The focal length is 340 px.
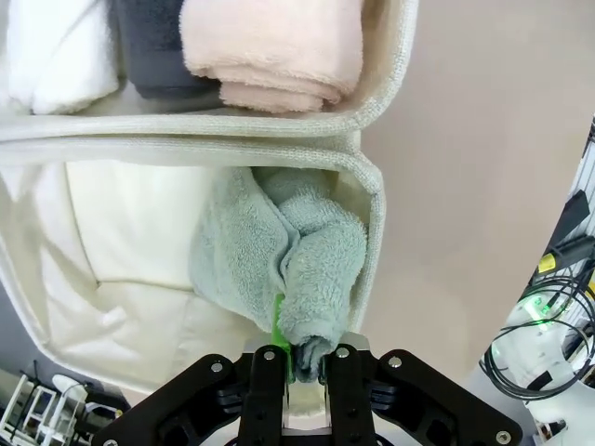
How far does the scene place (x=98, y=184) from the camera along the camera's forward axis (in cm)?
27.9

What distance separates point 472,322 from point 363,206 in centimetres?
35.0

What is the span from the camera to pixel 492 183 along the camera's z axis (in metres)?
0.290

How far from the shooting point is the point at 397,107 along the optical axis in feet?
0.834

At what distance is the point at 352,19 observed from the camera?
0.131 meters

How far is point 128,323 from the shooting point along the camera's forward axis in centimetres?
30.0

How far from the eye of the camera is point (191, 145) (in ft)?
0.467

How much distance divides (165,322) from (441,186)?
0.976ft

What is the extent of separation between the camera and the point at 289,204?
0.520ft

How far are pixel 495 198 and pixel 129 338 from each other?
390 millimetres

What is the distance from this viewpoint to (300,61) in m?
0.129

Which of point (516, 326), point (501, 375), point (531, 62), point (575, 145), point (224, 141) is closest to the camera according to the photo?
point (224, 141)

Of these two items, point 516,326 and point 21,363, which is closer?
point 516,326

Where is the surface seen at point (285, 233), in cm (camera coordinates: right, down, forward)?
(-0.4, 0.3, 15.2)

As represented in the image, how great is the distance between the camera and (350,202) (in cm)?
15.9

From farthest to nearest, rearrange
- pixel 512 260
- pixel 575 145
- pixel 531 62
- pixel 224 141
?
pixel 512 260
pixel 575 145
pixel 531 62
pixel 224 141

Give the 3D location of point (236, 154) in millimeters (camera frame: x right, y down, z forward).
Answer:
(-27, -32, 147)

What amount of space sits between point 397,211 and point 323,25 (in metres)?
0.212

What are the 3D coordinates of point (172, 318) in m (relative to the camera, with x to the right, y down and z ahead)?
(-0.125, 0.093, 0.316)

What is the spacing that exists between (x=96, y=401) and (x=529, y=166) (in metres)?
2.879

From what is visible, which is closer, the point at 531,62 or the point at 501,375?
the point at 531,62

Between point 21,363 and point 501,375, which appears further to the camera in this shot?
point 21,363

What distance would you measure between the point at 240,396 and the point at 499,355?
2.241ft
